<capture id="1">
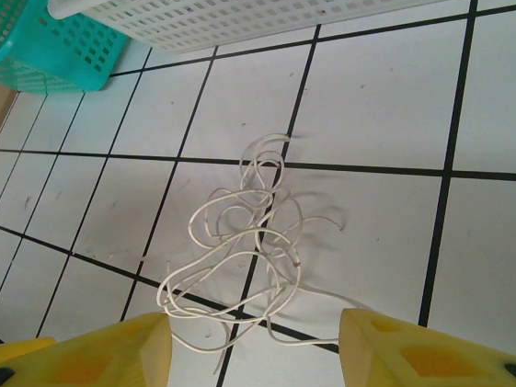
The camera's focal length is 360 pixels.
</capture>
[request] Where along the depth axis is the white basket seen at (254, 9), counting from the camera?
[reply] Roughly 0.251 m.
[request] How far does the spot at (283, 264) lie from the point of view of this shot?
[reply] 0.218 m.
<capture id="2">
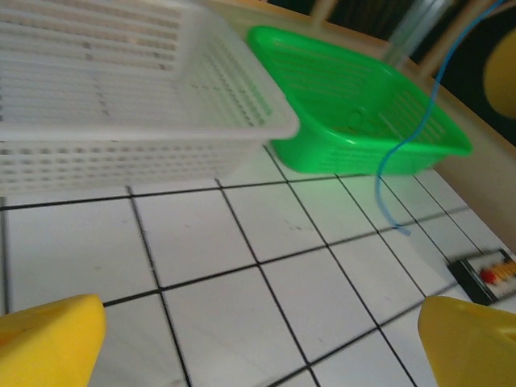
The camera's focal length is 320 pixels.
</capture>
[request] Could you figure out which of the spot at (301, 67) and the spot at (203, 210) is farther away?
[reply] The spot at (301, 67) is farther.
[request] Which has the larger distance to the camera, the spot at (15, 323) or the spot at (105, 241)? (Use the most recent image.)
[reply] The spot at (105, 241) is deeper.
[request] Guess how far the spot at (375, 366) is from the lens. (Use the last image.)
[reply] 0.296 m or so.
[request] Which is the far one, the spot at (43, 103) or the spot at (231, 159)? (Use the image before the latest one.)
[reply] The spot at (43, 103) lies farther out.
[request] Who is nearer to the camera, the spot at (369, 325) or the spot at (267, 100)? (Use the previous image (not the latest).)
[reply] It's the spot at (369, 325).
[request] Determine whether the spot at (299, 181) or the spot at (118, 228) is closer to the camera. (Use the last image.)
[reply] That would be the spot at (118, 228).
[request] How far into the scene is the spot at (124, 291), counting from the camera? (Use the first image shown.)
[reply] Maybe 0.278 m.
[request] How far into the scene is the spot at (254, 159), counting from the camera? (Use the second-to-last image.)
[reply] Roughly 0.257 m.
